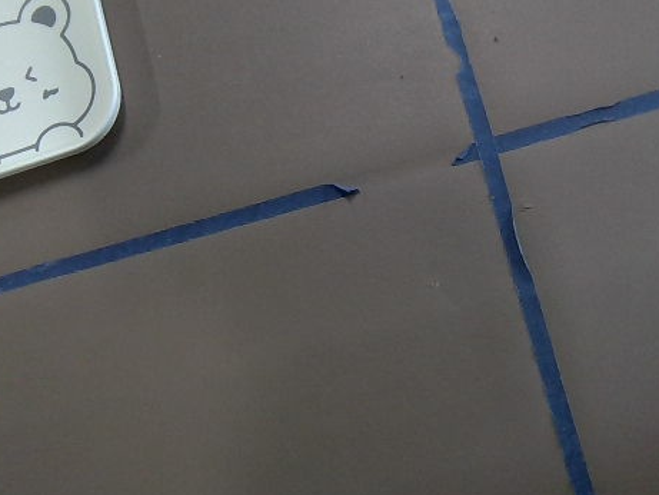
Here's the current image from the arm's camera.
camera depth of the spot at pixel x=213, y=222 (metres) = 0.379
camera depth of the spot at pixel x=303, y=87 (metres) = 0.379
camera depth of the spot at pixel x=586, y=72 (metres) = 0.352
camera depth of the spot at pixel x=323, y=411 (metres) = 0.357
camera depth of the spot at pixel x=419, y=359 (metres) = 0.351
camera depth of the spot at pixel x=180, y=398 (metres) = 0.372
